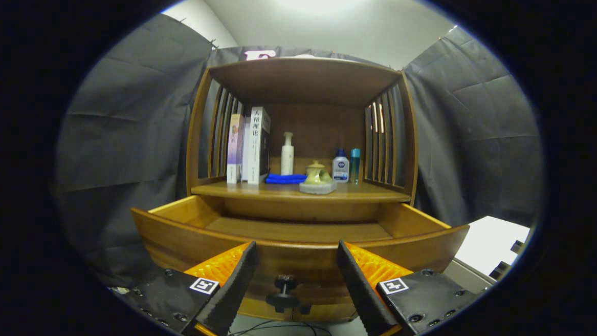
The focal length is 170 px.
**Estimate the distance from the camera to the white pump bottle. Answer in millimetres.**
583

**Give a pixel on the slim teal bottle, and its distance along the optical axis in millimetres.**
(x=355, y=165), 588 millimetres

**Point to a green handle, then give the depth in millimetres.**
Not found

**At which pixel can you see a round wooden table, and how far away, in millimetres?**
Can't see any round wooden table

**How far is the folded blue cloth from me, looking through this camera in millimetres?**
523

